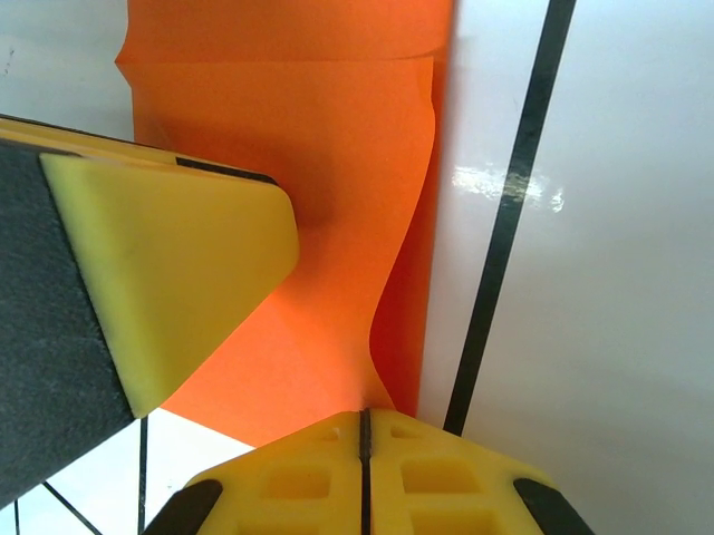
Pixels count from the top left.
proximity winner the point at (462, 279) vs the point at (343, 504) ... The point at (343, 504).
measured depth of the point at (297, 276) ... 10 centimetres.
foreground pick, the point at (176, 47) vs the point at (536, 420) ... The point at (536, 420).
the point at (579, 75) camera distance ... 7 centimetres.
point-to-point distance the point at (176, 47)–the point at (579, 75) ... 9 centimetres.
